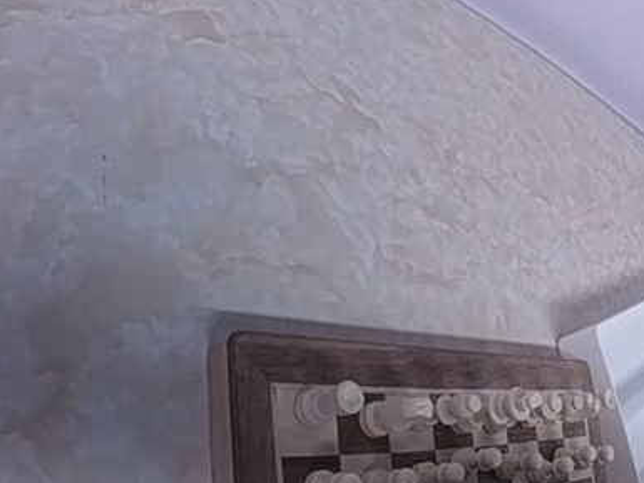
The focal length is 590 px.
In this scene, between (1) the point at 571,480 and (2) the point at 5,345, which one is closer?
(2) the point at 5,345

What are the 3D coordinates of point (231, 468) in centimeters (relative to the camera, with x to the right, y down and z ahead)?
(-3.7, 9.3, 22.7)

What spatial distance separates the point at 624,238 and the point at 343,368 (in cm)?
44.3

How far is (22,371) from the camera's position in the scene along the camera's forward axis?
0.706 ft

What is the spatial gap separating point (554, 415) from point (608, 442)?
7.8 centimetres

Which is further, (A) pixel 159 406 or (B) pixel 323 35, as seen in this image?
(B) pixel 323 35

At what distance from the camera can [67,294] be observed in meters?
0.240

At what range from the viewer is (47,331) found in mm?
229

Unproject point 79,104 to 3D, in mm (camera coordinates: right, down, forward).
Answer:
(-122, -72, 280)

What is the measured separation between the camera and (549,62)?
692 millimetres

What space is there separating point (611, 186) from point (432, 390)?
428 mm

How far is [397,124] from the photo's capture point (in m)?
0.417

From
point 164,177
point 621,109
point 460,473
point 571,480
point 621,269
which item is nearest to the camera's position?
point 460,473

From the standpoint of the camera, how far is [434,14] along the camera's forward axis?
1.716ft

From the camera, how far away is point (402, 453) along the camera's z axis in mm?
275

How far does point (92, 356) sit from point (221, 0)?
251 millimetres

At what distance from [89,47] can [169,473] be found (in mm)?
226

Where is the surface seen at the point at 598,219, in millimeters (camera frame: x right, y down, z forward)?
(279, -27, 555)

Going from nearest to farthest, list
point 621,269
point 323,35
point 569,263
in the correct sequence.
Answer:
point 323,35, point 569,263, point 621,269

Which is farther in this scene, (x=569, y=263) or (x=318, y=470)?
(x=569, y=263)

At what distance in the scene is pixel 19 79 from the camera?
26.5cm

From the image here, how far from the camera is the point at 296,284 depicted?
311mm
